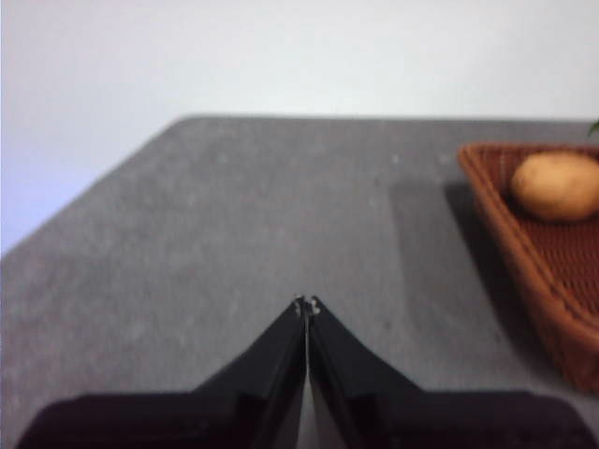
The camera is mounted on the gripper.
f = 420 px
Estimate how far from the lens the surface at column 113, row 22 is. No need to be exact. Write numbers in words.

six hundred ninety-eight millimetres

How far off is the surface at column 517, row 382 from whoever took this picture? No need to be exact. Write numbers in words.

two hundred fifty-six millimetres

Is the surface at column 132, row 372 in excess of 400 millimetres from the lens?

no

Let me know whether the surface at column 332, row 229 is farther from the camera than 600 millimetres.

no

Could you check if the surface at column 220, row 155 is closer to the camera than 200 millimetres?

no

Give me the depth of the surface at column 442, row 341. No need to be exact. Write numbers in words.

two hundred eighty-five millimetres

